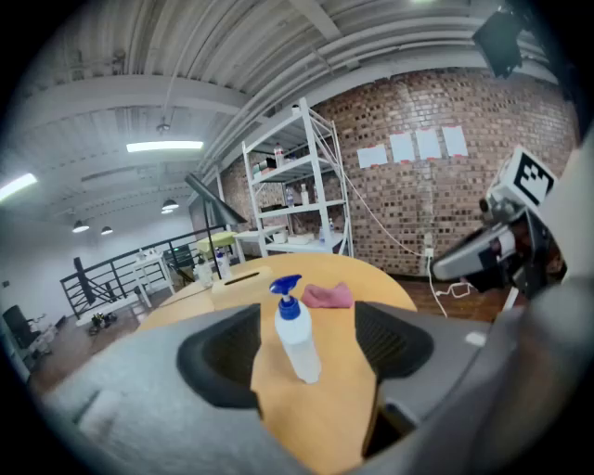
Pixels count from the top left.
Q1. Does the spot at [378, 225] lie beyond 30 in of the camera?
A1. yes

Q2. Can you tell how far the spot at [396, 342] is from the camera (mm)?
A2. 47

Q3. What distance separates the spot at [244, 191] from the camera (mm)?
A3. 2700

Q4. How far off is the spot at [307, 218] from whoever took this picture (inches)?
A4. 75.8

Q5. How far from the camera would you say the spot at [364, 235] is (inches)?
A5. 59.8

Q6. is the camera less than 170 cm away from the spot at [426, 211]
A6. yes

